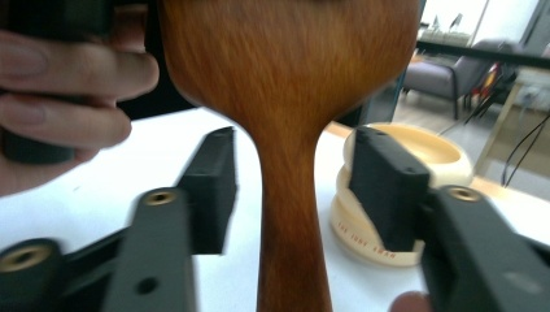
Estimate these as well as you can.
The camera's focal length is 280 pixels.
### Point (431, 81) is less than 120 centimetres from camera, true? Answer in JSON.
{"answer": false}

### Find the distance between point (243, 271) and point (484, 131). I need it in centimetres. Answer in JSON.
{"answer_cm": 327.3}

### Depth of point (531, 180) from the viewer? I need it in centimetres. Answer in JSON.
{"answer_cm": 123.3}

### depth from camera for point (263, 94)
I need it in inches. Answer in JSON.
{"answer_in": 3.4}

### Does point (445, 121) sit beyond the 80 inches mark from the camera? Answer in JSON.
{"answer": true}

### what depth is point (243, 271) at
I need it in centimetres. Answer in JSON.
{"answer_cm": 22.7}

